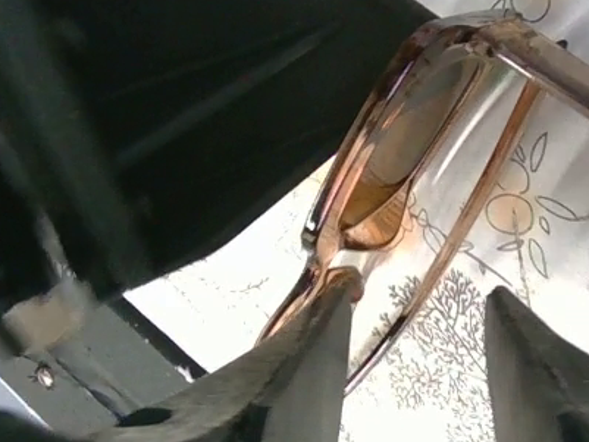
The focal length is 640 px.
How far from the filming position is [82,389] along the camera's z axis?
0.33 m

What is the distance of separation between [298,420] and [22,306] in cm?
3.9

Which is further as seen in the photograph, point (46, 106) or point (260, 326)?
point (260, 326)

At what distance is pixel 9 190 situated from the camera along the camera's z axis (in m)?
0.09

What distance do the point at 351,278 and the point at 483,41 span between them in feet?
0.31

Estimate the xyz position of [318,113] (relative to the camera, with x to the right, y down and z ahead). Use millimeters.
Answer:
(5, -20, 118)

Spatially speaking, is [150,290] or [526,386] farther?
[150,290]

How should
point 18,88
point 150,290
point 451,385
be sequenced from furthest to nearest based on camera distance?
point 150,290 → point 451,385 → point 18,88

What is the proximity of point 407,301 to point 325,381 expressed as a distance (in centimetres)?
7.9

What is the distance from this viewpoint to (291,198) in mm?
201

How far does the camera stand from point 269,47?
106 millimetres

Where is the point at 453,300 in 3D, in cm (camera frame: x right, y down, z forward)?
(4.5, 2.2, 17.5)

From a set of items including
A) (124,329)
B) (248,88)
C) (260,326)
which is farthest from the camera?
(124,329)

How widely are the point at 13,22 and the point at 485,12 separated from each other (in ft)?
0.33

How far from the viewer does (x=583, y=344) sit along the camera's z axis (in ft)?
0.50

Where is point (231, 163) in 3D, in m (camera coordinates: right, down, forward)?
(-0.010, -0.010, 0.110)

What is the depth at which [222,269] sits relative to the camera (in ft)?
0.77

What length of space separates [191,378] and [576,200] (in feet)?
0.61

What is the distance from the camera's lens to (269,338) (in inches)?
4.41

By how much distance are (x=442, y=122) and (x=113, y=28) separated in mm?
82

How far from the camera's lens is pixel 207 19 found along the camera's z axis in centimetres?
9.9

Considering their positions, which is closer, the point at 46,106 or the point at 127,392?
the point at 46,106

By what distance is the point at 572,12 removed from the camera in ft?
0.42
